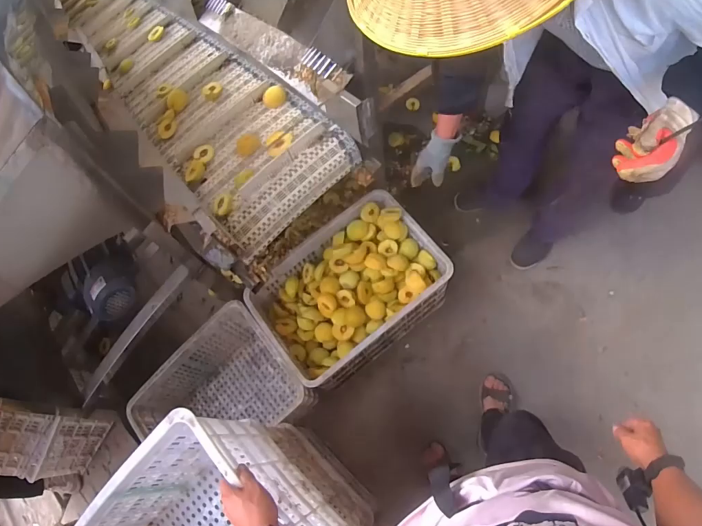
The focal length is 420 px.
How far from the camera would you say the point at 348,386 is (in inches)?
55.62

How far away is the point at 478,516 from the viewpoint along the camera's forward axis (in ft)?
1.102

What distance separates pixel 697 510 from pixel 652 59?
2.332 feet

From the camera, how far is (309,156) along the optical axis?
1.072 meters

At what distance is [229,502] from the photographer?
19.31 inches

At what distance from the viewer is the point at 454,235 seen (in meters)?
1.512

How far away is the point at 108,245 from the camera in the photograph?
3.471 feet

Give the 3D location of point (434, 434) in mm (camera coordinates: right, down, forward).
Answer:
(264, 581, 1328)

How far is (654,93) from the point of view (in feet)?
1.957

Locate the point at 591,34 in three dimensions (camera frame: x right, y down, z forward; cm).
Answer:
(34.2, -37.6, 51.5)

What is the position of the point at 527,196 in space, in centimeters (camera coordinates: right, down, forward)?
(63.3, -25.6, 144.2)

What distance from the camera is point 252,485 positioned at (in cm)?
49.9

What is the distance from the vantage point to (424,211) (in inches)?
61.04

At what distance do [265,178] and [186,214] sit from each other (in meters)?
0.214
